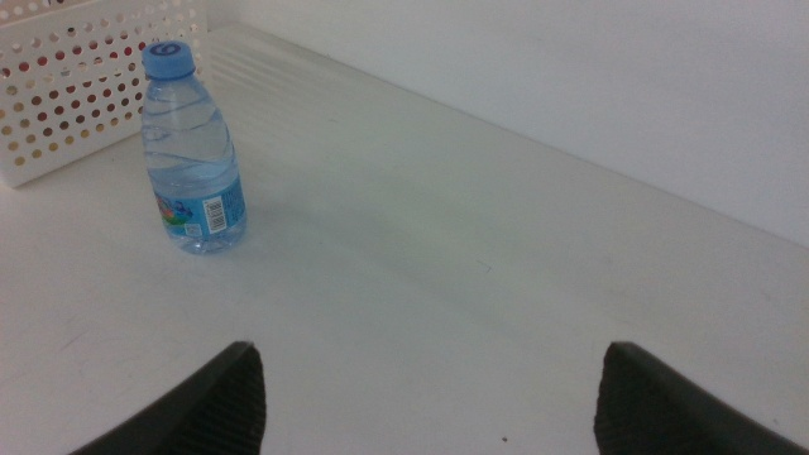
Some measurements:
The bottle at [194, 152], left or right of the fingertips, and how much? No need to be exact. Should be 16 cm to the left.
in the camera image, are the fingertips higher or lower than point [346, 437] The fingertips are higher in the camera image.
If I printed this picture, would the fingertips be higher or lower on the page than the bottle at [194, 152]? In the picture, the fingertips appear lower than the bottle at [194, 152].
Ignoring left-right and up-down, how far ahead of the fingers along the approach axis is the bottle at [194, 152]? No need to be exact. Approximately 30 cm.
